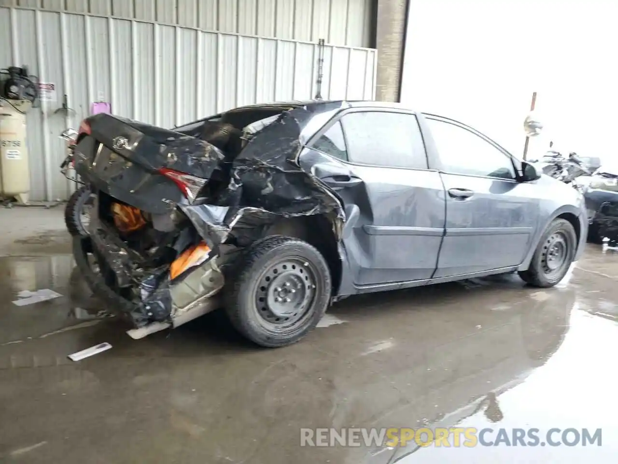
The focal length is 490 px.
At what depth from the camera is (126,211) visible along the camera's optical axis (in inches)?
118

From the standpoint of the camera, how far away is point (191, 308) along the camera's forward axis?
2824 millimetres

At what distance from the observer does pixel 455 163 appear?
3.74 metres

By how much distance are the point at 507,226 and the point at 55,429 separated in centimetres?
345

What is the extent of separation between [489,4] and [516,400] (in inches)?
350

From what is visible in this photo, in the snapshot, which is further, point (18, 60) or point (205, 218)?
point (18, 60)

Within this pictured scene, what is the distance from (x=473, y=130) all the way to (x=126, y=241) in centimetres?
274

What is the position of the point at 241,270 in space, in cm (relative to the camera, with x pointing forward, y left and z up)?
(285, 39, -22)

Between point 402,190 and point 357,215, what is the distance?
15.9 inches

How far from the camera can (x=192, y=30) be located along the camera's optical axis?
25.8 ft

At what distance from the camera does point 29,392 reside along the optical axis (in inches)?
96.7

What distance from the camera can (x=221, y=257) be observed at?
2.93m

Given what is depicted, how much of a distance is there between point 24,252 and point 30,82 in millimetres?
3300

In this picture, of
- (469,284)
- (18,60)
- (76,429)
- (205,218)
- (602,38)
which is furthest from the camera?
(602,38)

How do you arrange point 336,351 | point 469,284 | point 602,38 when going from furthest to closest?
1. point 602,38
2. point 469,284
3. point 336,351

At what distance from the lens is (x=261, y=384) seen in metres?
2.66

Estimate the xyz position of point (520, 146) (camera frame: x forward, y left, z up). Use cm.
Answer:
(1086, -467, 188)

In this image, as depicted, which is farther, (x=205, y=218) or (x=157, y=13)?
(x=157, y=13)

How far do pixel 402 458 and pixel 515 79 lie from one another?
9.78 m

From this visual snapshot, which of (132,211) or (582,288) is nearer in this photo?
(132,211)

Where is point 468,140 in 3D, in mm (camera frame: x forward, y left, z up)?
(3896, -1260, 725)

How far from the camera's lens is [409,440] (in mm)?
2271

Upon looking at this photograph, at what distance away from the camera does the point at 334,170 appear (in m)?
3.09
